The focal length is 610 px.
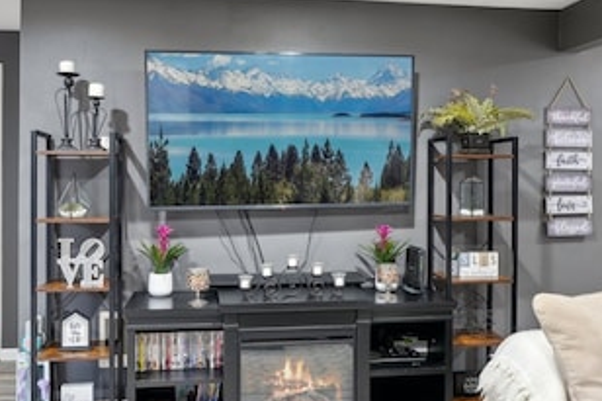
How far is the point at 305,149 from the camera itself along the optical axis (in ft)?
11.3

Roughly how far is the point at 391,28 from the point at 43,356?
2644mm

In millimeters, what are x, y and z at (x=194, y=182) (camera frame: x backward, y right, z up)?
(-3343, -592, 99)

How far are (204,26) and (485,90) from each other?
1.75 meters

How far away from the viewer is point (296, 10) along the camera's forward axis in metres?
3.53

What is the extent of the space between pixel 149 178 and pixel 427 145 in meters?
1.64

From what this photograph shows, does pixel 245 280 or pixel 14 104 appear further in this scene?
pixel 14 104

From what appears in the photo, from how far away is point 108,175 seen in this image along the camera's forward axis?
3.36 metres

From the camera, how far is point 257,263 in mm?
3528

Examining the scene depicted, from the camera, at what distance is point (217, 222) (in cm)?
349

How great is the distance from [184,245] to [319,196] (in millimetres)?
816

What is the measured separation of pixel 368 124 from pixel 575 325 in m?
1.75

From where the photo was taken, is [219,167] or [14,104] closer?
[219,167]

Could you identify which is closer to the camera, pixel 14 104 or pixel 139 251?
pixel 139 251

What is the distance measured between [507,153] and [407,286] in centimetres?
103

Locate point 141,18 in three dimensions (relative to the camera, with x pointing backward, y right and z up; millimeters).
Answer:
(-3386, -901, 1026)

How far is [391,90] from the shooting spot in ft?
11.5

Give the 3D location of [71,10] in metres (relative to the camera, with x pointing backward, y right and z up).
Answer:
(-3.31, -1.27, 1.05)

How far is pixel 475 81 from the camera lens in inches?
148

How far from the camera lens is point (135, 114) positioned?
3389 millimetres

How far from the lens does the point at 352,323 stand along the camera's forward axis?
3082 millimetres
